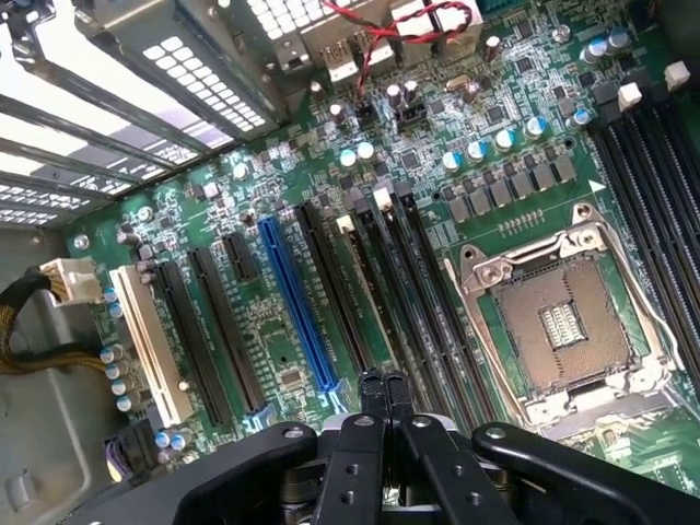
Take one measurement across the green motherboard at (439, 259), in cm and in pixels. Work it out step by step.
True span ~ 27.0 cm
Opposite edges: (104, 286), (634, 244)
Apparent span = sqrt((634 - 104)**2 + (286 - 244)**2) = 532 px
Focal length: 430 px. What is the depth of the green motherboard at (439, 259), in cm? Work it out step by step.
Distance = focal length * true span / apparent span = 430 * 27.0 / 532 = 21.8 cm
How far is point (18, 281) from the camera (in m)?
0.182
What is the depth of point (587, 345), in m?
0.200
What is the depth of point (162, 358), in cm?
22.1
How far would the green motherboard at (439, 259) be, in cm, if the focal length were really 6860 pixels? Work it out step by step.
Distance = focal length * true span / apparent span = 6860 * 27.0 / 532 = 348.2 cm
